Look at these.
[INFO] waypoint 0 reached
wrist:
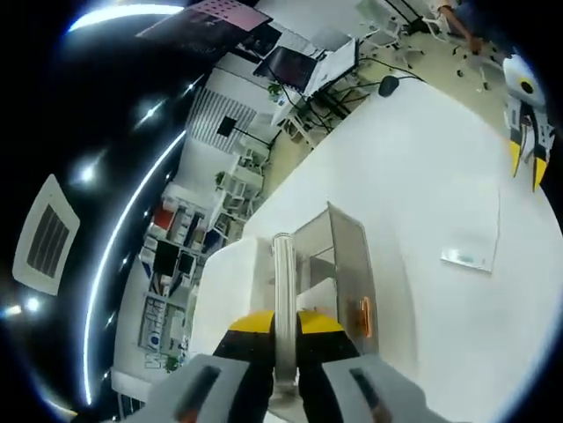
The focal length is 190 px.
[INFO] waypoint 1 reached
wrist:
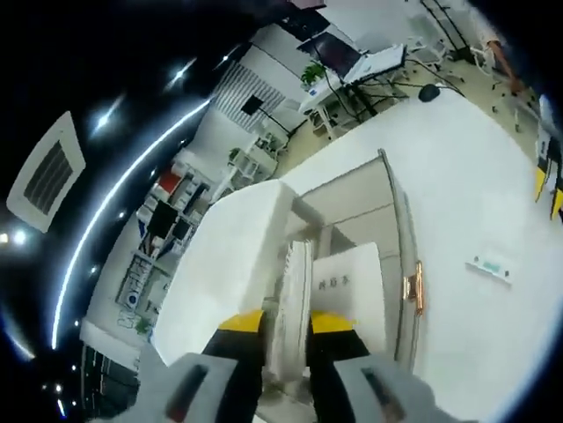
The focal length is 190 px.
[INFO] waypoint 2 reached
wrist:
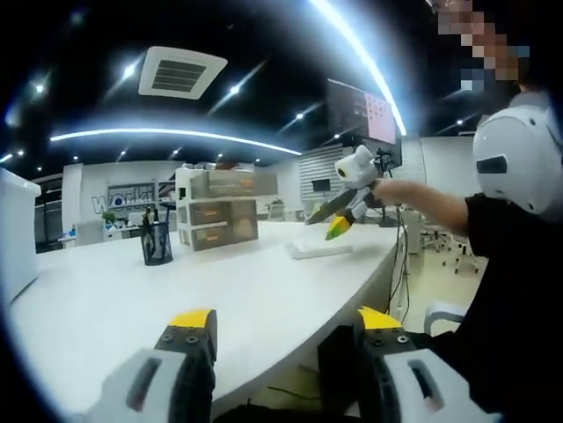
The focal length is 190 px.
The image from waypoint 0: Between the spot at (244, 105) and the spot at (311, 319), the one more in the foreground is the spot at (311, 319).
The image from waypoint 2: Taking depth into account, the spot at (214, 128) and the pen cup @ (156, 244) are 4.04 metres apart.
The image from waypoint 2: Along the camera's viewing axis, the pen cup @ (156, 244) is 0.35 metres out.
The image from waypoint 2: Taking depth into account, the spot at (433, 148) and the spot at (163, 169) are 7.33 metres apart.
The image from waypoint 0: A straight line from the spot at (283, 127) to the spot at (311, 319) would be 2.50 metres long.
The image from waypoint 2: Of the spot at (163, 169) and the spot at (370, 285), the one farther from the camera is the spot at (163, 169).
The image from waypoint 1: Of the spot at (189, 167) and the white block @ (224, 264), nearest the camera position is the white block @ (224, 264).
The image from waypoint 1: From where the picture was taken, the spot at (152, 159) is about 3.52 metres away.
